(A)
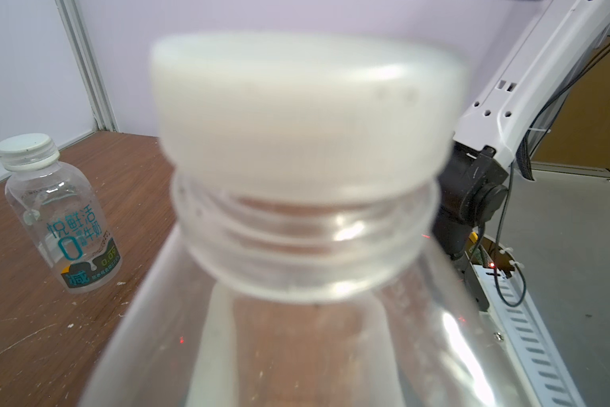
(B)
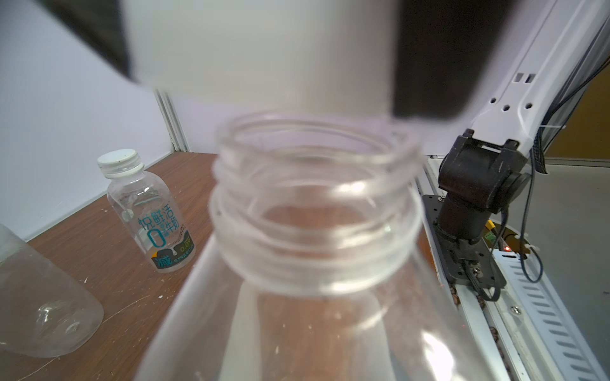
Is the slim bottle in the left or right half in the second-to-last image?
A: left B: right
A: left
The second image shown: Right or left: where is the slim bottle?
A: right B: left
B: left
